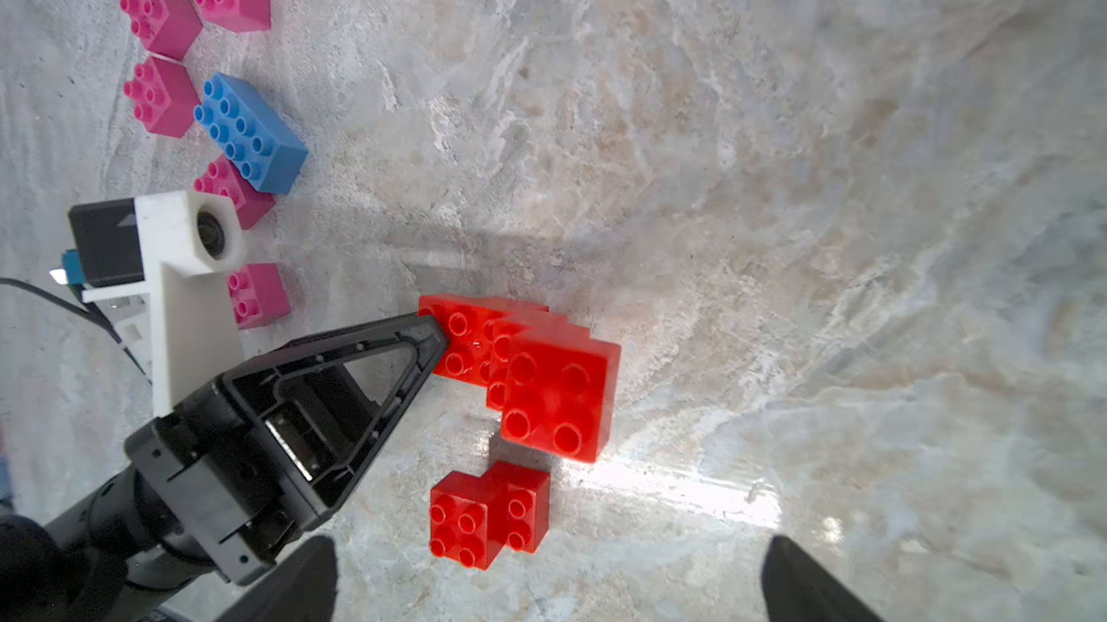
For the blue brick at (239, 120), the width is 3.6 cm.
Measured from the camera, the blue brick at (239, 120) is 24.7 cm away.
